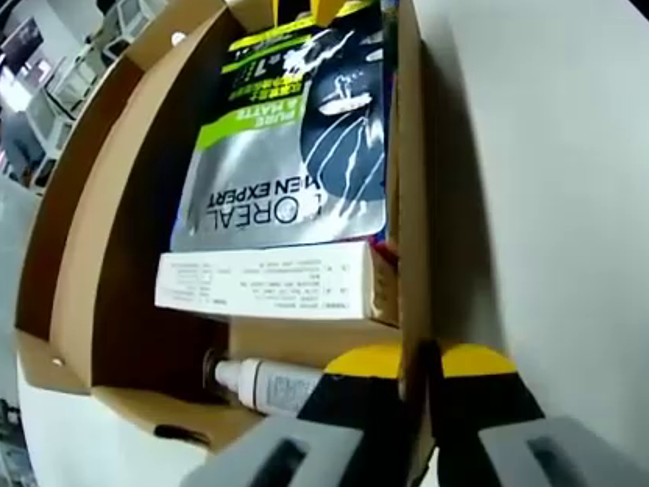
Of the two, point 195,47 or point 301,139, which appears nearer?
point 301,139

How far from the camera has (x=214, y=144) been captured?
6.95 inches

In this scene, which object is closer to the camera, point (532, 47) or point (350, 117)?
point (350, 117)

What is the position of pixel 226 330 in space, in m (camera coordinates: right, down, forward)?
(-0.064, 0.055, 0.201)

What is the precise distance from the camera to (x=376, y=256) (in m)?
0.116

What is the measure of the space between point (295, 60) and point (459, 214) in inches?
5.20

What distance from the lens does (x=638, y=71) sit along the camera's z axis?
0.455 ft

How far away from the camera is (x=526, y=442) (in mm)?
48

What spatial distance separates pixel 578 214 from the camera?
0.140 metres

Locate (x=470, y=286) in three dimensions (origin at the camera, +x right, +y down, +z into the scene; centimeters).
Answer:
(7.4, 2.4, 15.7)

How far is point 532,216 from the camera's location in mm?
153

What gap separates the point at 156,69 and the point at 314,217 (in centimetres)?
25.1

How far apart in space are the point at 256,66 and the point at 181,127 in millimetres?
63

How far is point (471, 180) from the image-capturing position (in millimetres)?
175

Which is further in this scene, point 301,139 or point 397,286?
point 301,139

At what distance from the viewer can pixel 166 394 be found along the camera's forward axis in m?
0.158

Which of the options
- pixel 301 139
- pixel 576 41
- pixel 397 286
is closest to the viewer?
pixel 397 286

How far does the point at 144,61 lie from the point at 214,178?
0.799ft

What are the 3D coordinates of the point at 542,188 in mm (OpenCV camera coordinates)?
(121, -29, 155)

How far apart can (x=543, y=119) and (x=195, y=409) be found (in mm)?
265

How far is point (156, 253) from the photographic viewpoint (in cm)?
17.5

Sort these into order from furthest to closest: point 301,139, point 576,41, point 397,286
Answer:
point 576,41, point 301,139, point 397,286

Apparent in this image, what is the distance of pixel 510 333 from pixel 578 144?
0.124 metres
